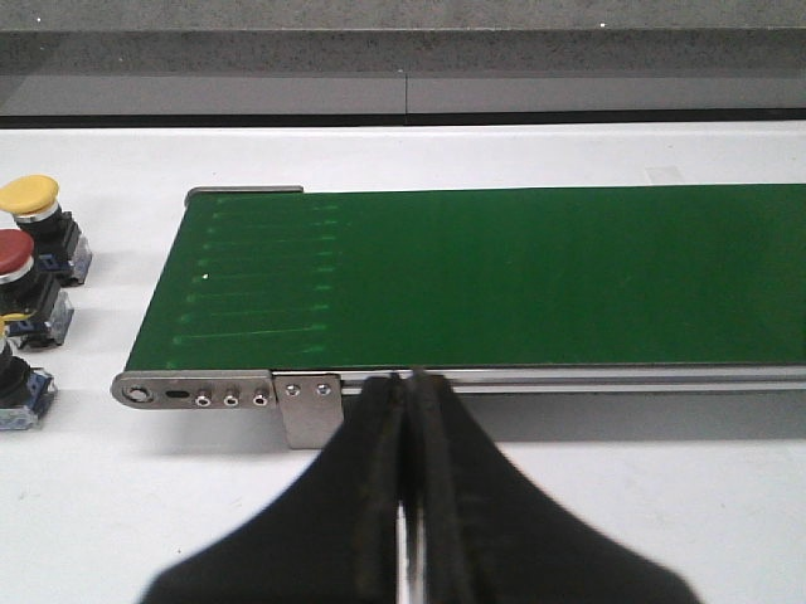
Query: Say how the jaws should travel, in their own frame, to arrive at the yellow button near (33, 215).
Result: 9.3 in left, 1.3 in down, 11.9 in forward
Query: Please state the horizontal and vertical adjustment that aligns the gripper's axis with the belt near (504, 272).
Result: 2.5 in right, 2.1 in down
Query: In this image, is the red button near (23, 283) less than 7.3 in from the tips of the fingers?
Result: No
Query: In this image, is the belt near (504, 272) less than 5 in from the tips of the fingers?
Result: No
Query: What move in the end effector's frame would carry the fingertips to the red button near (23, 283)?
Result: 9.0 in left, 2.6 in down, 10.3 in forward
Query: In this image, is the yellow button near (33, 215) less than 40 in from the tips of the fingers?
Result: Yes
